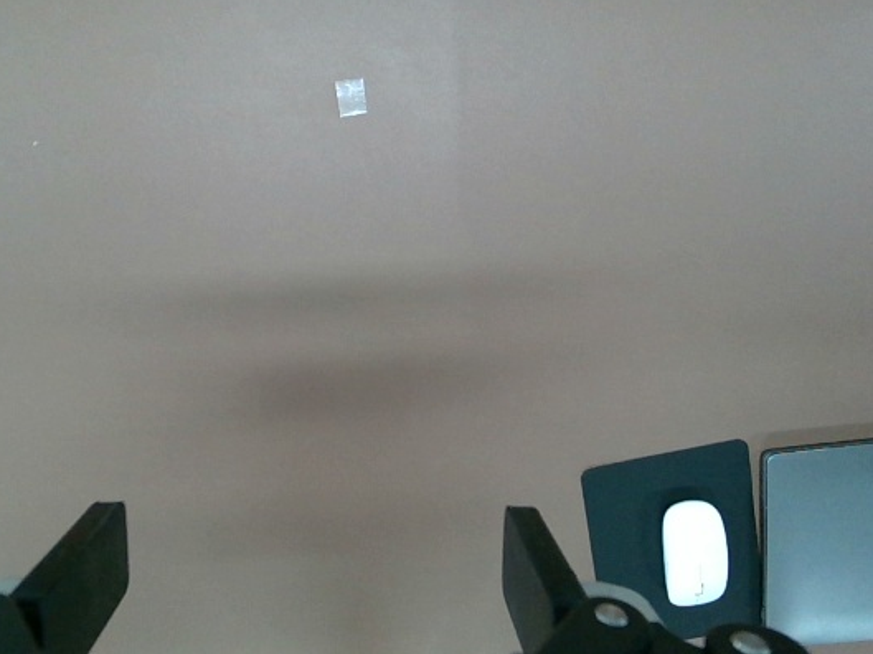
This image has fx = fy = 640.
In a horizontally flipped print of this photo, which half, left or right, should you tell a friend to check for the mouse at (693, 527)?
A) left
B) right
A)
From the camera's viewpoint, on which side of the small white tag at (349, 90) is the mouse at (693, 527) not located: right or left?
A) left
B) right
A)
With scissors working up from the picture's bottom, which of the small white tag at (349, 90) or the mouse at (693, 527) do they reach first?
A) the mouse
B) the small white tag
A)
